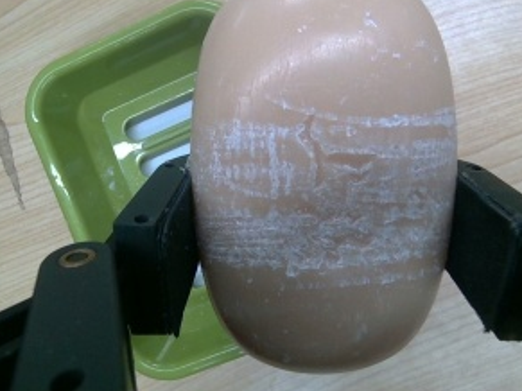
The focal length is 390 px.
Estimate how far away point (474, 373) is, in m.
0.17
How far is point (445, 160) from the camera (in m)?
0.08
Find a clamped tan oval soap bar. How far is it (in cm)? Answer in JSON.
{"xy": [323, 162], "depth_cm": 7.2}
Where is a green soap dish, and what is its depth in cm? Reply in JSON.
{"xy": [110, 94], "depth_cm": 17.0}
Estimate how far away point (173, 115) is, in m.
0.17
